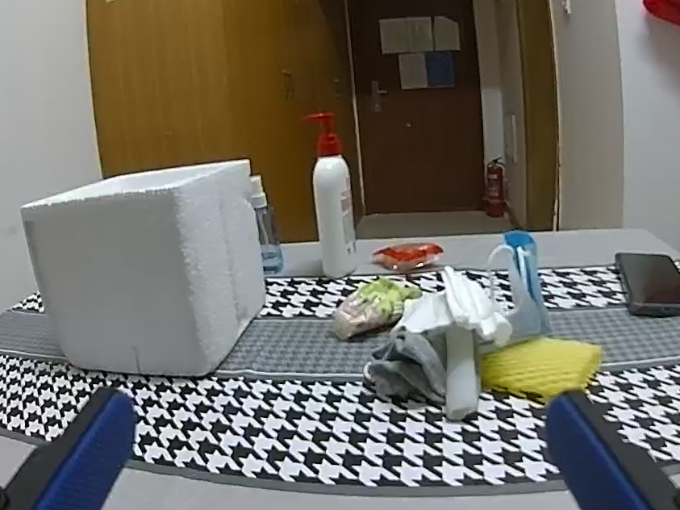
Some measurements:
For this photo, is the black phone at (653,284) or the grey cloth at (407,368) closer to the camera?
The grey cloth

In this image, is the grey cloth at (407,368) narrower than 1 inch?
No

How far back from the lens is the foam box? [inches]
14.9 inches

